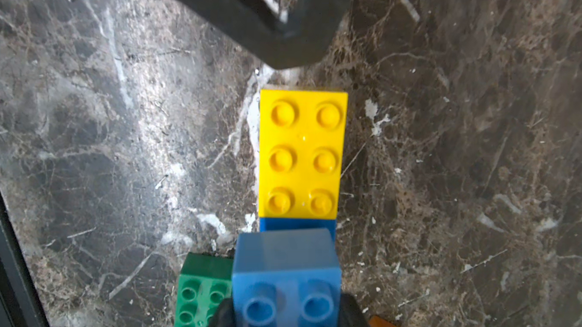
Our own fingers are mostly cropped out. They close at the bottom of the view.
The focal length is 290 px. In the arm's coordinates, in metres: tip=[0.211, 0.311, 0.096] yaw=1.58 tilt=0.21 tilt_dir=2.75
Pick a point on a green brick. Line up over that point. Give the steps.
Green brick: pixel (194, 311)
Where the gripper would land: (288, 313)
Error right in the picture ≈ -0.050 m
Error up in the picture ≈ -0.060 m
Picture right, in the arm's axes = (cos(yaw), sin(yaw)) = (cos(1.58), sin(1.58)) = (-0.009, 1.000)
Picture up, in the arm's axes = (-sin(yaw), cos(yaw)) = (-1.000, -0.009)
Move = error right × picture right + error up × picture up = -0.050 × (-0.009, 1.000) + (-0.060) × (-1.000, -0.009) = (0.060, -0.049) m
New position = tip + move = (0.211, 0.311) + (0.060, -0.049) = (0.271, 0.262) m
Distance to move = √(0.060² + (-0.049)²) = 0.077 m
Already lined up (within 0.02 m)? 0.077 ≥ 0.02, so no
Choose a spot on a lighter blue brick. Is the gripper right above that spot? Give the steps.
Lighter blue brick: pixel (286, 270)
Where the gripper would land: (288, 313)
Error right in the picture ≈ -0.001 m
Error up in the picture ≈ 0.021 m
Picture right, in the arm's axes = (cos(yaw), sin(yaw)) = (cos(1.58), sin(1.58)) = (-0.009, 1.000)
Picture up, in the arm's axes = (-sin(yaw), cos(yaw)) = (-1.000, -0.009)
Move = error right × picture right + error up × picture up = -0.001 × (-0.009, 1.000) + 0.021 × (-1.000, -0.009) = (-0.021, -0.001) m
New position = tip + move = (0.211, 0.311) + (-0.021, -0.001) = (0.190, 0.310) m
Distance to move = √((-0.021)² + (-0.001)²) = 0.021 m
Lined up (within 0.02 m)? 0.021 ≥ 0.02, so no
